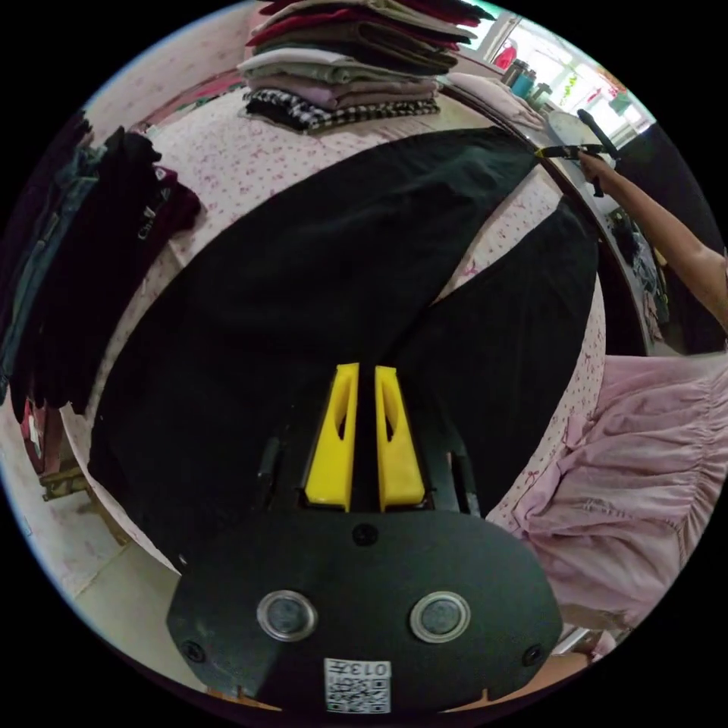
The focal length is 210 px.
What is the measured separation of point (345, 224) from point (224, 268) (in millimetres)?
137

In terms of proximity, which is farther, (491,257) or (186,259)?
(491,257)

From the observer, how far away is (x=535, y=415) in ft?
0.812

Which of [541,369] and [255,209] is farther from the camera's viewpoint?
[541,369]

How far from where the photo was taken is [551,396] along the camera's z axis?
255mm

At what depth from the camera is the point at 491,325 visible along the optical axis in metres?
0.237

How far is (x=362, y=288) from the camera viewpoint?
0.211m

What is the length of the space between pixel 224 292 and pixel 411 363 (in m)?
0.206

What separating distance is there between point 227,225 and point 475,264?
1.114 ft

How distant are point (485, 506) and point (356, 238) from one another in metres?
0.376

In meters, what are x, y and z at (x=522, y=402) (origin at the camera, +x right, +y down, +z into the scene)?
(0.213, 0.043, 0.243)

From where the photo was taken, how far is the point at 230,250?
18.5 cm

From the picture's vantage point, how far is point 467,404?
227 mm

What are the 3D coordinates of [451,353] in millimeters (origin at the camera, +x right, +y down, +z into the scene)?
(95, -18, 226)

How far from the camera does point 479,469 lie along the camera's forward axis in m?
0.229

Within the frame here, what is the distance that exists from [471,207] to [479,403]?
292 millimetres

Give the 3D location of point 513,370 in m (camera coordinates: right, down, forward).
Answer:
(0.193, 0.000, 0.240)

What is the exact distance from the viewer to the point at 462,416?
22.5 centimetres

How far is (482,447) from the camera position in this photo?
0.753ft

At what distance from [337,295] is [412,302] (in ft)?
0.259

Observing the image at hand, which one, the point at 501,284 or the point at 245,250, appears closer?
the point at 245,250
